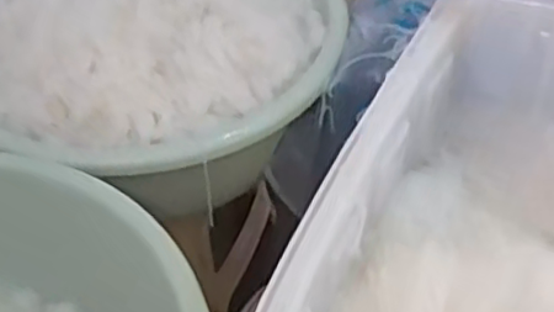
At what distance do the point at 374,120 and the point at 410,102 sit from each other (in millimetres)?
51

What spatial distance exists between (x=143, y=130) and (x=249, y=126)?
0.102 metres

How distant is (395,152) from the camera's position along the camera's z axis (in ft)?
2.357

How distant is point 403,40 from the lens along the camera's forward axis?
77.2 centimetres

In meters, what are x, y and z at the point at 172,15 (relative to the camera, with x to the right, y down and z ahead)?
(-0.114, -0.154, 0.832)

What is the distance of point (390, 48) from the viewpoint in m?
0.767

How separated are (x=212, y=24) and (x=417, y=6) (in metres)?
0.217

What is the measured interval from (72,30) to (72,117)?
91mm

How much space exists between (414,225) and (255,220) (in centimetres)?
38.5

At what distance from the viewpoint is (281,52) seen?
0.808 meters

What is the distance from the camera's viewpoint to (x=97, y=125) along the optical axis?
2.398ft

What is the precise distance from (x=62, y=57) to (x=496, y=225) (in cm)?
44.0

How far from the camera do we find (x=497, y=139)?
0.823 meters

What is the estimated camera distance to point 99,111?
732 millimetres

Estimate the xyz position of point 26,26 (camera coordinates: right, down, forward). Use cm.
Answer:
(-25.7, -13.3, 76.6)

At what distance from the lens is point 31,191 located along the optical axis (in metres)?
0.749

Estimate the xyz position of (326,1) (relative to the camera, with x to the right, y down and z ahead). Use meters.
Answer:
(0.055, -0.175, 0.884)

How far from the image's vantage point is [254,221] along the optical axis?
1.087 metres
